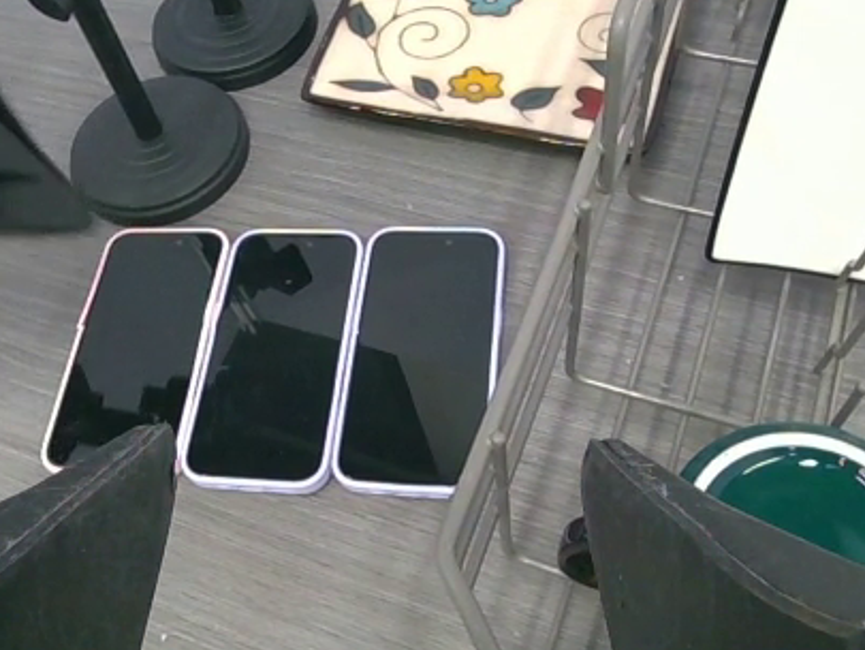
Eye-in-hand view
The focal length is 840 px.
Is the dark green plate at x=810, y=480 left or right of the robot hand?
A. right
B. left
A. right
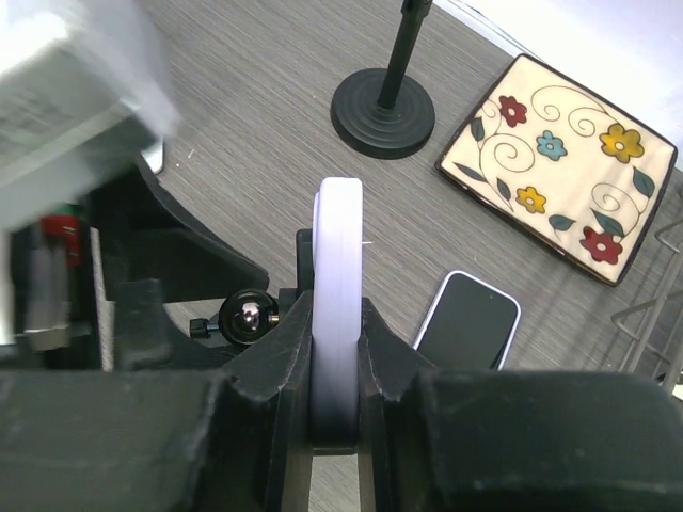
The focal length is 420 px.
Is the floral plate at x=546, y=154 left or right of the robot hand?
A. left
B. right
B. right
